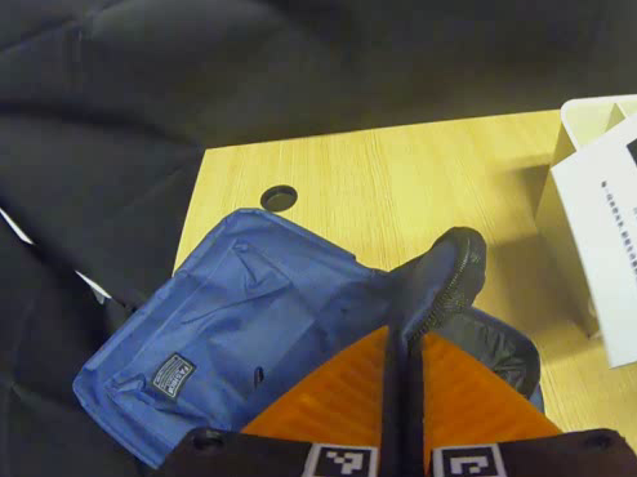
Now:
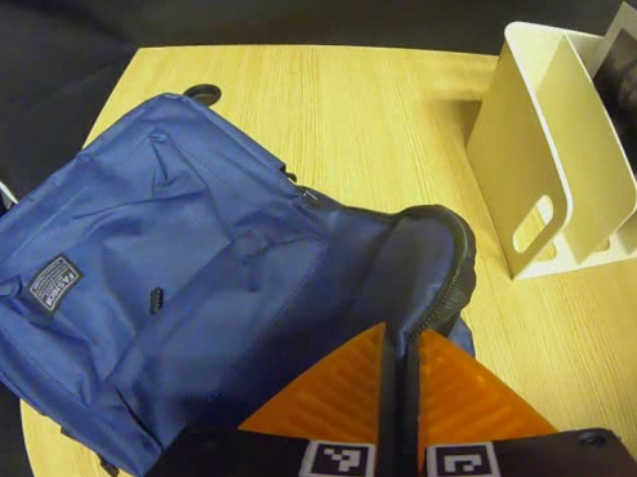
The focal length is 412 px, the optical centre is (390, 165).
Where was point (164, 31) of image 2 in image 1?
[227, 132]
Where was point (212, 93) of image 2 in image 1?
[287, 193]
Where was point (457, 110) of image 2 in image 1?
[521, 180]
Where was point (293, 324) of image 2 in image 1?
hidden
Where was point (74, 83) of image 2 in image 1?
[147, 186]
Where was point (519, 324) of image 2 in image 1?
[599, 378]
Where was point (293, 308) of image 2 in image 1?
hidden
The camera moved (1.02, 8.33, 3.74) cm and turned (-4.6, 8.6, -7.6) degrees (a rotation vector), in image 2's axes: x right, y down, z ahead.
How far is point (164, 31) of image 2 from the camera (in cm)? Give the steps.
Same point in image 1: (227, 132)
Lens distortion: too large to triangulate
Depth by eye ≈ 53.8 cm
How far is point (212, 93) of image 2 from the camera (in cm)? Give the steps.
Same point in image 1: (287, 193)
Lens distortion: too large to triangulate
Depth by eye ≈ 53.4 cm
